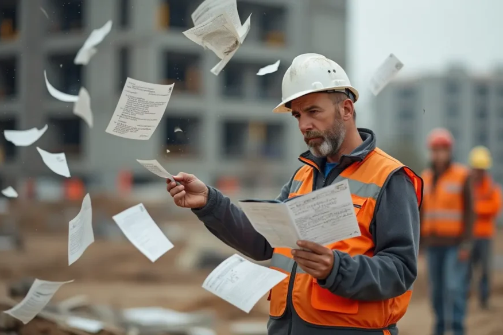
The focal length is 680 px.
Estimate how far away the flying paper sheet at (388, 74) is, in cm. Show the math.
Endpoints: (398, 58), (369, 91)
True span ≈ 24.0 cm
Apparent span = sqrt((398 - 369)^2 + (91 - 58)^2) = 44 px
Distance from the camera = focal length * true span / apparent span = 680 * 24.0 / 44 = 370.9 cm
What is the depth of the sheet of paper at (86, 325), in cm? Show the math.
Endpoints: (65, 320), (103, 328)
True span ≈ 31.0 cm
Apparent span = sqrt((103 - 65)^2 + (328 - 320)^2) = 39 px
Distance from the camera = focal length * true span / apparent span = 680 * 31.0 / 39 = 540.5 cm
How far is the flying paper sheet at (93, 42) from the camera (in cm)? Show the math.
Endpoints: (109, 20), (78, 64)
True span ≈ 32.6 cm
Apparent span = sqrt((109 - 78)^2 + (64 - 20)^2) = 54 px
Distance from the camera = focal length * true span / apparent span = 680 * 32.6 / 54 = 410.5 cm
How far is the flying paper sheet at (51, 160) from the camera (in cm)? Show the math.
Endpoints: (36, 147), (70, 176)
True span ≈ 25.6 cm
Apparent span = sqrt((70 - 36)^2 + (176 - 147)^2) = 45 px
Distance from the camera = focal length * true span / apparent span = 680 * 25.6 / 45 = 386.8 cm
